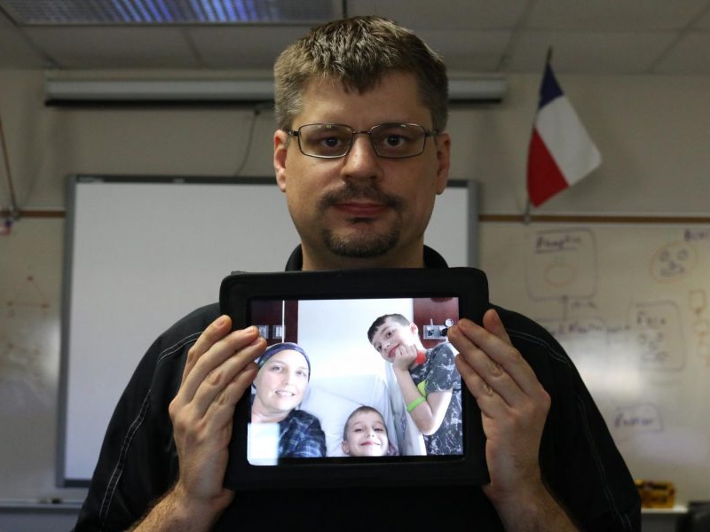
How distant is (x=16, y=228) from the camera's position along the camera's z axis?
10.3 feet

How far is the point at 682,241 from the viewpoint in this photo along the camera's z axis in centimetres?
308

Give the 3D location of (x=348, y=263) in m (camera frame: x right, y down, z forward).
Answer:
(-0.01, 0.00, 0.90)

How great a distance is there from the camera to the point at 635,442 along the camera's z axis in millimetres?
2993

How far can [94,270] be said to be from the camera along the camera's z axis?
3.04 m

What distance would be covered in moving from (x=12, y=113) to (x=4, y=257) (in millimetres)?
656

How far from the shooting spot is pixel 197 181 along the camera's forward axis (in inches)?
121

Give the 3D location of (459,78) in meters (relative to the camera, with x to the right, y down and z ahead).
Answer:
(0.46, -0.82, 3.08)

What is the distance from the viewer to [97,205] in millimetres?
3067

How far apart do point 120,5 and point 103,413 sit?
64.6 inches

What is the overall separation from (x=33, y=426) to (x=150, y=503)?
250cm

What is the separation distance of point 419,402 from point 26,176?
2.89 meters

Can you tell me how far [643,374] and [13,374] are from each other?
2.74 meters

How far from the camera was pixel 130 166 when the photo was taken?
124 inches

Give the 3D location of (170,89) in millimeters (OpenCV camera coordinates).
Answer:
(-798, -763, 3062)

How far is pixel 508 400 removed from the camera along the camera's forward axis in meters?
0.74

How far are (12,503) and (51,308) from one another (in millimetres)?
827

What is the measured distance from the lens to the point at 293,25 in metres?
2.71
